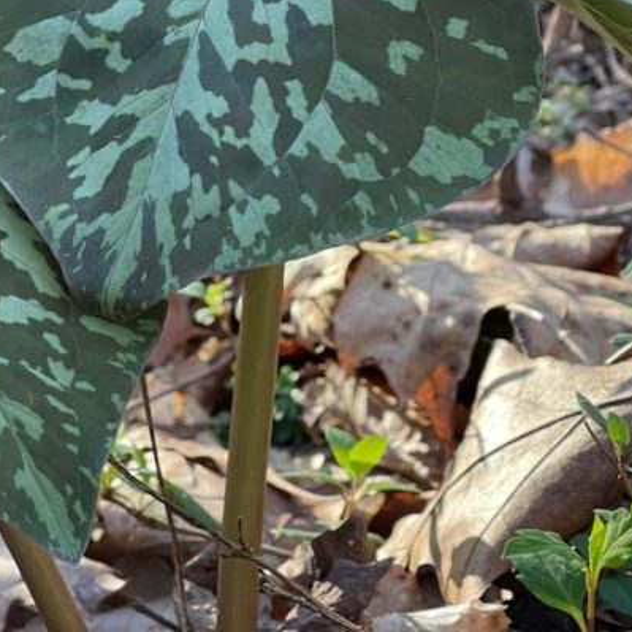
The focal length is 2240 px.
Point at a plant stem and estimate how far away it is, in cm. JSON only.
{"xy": [249, 445], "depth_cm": 33.6}
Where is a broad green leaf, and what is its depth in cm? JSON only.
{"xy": [201, 41], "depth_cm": 30.2}
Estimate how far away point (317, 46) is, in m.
0.30
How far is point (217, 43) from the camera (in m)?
0.30
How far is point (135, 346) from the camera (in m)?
0.30
